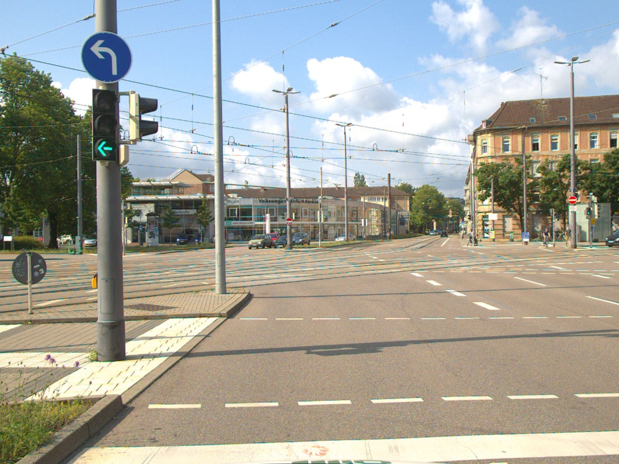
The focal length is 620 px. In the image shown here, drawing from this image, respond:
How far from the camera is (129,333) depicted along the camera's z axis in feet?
32.7

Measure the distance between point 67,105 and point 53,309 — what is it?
73.8 metres

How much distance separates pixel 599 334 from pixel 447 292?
7.28 meters

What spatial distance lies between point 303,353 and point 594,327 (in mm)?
5639

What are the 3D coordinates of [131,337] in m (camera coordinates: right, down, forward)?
(-2.64, 1.49, 9.27)

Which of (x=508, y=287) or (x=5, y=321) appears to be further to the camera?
(x=508, y=287)

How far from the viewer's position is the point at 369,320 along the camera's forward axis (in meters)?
11.6

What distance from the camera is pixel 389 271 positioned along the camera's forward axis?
24520mm

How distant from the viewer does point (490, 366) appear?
295 inches

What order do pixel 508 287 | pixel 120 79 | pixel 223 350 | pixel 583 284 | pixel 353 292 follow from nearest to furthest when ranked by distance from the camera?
1. pixel 120 79
2. pixel 223 350
3. pixel 353 292
4. pixel 508 287
5. pixel 583 284

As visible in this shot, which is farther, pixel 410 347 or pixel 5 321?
pixel 5 321

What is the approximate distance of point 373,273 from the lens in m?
23.6

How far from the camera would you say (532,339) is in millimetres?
9585

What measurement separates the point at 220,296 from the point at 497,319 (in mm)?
6207

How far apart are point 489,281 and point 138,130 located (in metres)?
15.3

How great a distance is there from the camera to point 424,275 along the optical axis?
22.4 m

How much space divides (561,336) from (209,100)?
1275 centimetres

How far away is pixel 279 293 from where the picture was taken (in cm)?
1663

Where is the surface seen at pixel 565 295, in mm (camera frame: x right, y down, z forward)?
(6783, 1599, 16549)

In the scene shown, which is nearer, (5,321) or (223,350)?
(223,350)

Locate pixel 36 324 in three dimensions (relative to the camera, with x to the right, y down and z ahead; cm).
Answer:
(-485, 157, 1112)

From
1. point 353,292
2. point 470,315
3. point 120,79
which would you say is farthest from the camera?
point 353,292

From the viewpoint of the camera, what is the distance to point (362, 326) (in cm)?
1083
